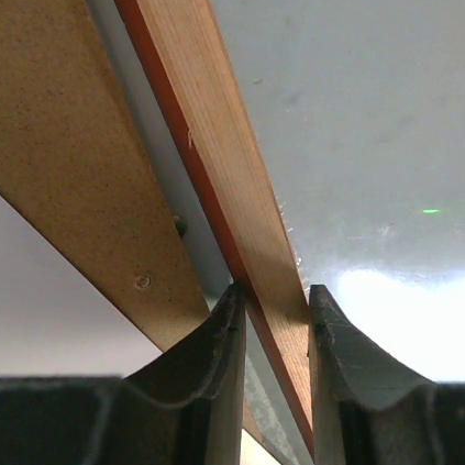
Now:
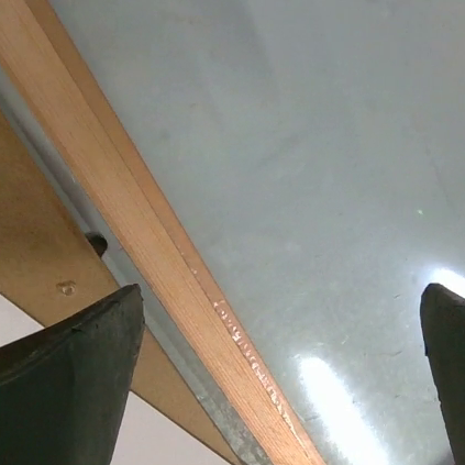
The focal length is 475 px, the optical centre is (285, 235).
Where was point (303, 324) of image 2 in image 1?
hidden
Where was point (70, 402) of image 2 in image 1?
on the gripper
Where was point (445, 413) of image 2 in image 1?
on the gripper
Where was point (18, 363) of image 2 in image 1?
on the gripper
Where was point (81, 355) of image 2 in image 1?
on the gripper
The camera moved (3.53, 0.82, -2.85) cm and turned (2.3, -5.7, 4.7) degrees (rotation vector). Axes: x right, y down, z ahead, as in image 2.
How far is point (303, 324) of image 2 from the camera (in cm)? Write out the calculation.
Match in image 1: hidden, so can't triangulate
Depth ≈ 20.9 cm
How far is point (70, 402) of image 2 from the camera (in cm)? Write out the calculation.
Match in image 1: it moves with the camera, so can't triangulate
Depth ≈ 9.8 cm
